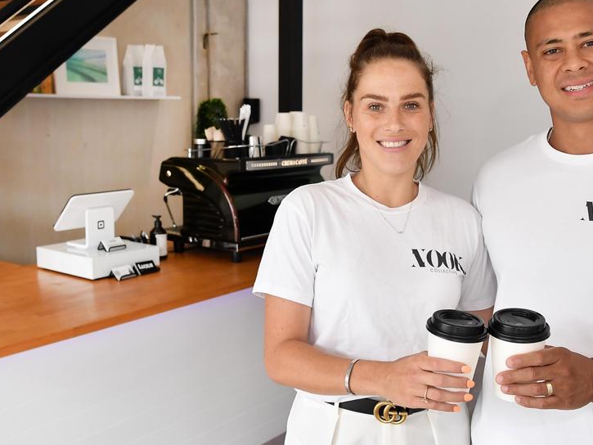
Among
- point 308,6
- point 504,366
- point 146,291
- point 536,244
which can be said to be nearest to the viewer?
point 504,366

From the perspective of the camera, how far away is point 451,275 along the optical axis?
5.28 ft

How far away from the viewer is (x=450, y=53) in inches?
199

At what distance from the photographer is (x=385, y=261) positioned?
1.59m

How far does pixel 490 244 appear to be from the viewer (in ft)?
5.42

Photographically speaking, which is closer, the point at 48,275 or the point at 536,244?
the point at 536,244

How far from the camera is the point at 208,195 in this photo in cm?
333

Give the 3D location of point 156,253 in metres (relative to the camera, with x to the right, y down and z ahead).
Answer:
(-0.63, 0.14, 3.17)

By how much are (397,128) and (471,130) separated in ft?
11.8

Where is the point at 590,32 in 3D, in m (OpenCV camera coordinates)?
(0.64, -0.41, 1.53)

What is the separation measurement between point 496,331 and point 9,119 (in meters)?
4.05

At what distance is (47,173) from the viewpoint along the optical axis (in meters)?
4.85

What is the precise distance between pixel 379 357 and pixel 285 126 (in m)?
2.39

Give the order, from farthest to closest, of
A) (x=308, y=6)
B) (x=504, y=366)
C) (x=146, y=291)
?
(x=308, y=6) → (x=146, y=291) → (x=504, y=366)

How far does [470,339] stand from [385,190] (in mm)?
534

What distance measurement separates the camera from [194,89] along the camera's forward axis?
229 inches

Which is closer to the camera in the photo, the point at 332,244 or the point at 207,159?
the point at 332,244

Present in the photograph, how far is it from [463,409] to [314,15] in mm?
4639

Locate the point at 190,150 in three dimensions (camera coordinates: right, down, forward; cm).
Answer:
(-53, -36, 347)

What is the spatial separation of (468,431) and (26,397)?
1576 millimetres

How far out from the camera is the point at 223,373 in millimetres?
3198

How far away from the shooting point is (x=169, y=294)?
280 centimetres

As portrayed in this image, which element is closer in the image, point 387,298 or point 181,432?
point 387,298
